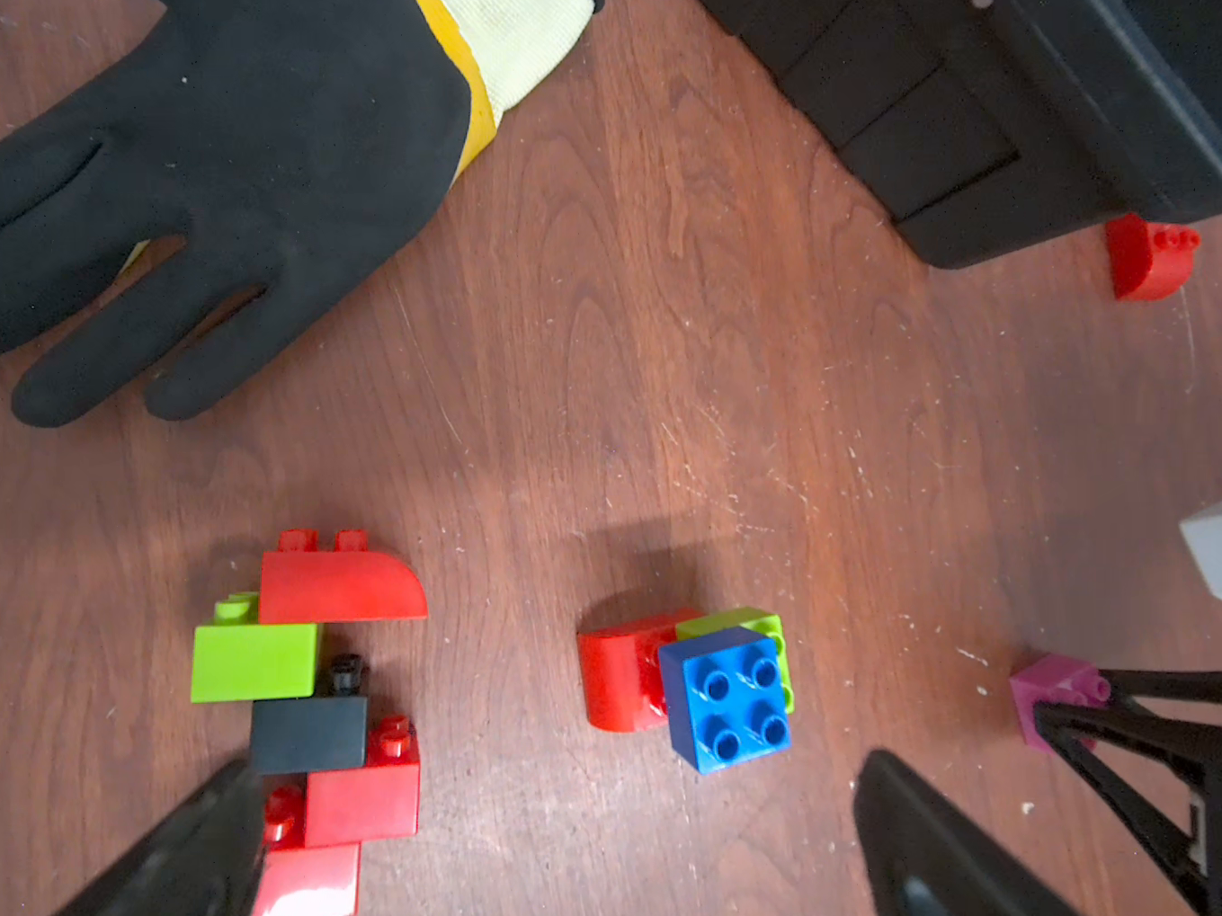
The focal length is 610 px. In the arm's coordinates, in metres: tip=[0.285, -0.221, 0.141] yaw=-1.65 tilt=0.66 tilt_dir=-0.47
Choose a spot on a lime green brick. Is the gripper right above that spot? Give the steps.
Lime green brick: at (257, 661)
Where the gripper would land: (465, 629)
Error right in the picture ≈ -0.062 m
Error up in the picture ≈ 0.000 m
Picture right, in the arm's axes = (cos(yaw), sin(yaw)) = (cos(-1.65), sin(-1.65)) = (-0.079, -0.997)
Picture up, in the arm's axes = (-sin(yaw), cos(yaw)) = (0.997, -0.079)
Move = error right × picture right + error up × picture up = -0.062 × (-0.079, -0.997) + 0.000 × (0.997, -0.079) = (0.005, 0.062) m
Target = tip + move = (0.285, -0.221) + (0.005, 0.062) = (0.290, -0.159) m
Length of the move = √(0.005² + 0.062²) = 0.062 m
Lined up (within 0.02 m)? 0.062 ≥ 0.02, so no
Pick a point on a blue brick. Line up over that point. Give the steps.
Blue brick: at (718, 669)
Where the gripper would land: (465, 629)
Error right in the picture ≈ 0.068 m
Error up in the picture ≈ -0.006 m
Picture right, in the arm's axes = (cos(yaw), sin(yaw)) = (cos(-1.65), sin(-1.65)) = (-0.079, -0.997)
Picture up, in the arm's axes = (-sin(yaw), cos(yaw)) = (0.997, -0.079)
Move = error right × picture right + error up × picture up = 0.068 × (-0.079, -0.997) + (-0.006) × (0.997, -0.079) = (-0.011, -0.067) m
Target = tip + move = (0.285, -0.221) + (-0.011, -0.067) = (0.274, -0.288) m
Length of the move = √((-0.011)² + (-0.067)²) = 0.068 m
Lined up already (within 0.02 m)? 0.068 ≥ 0.02, so no
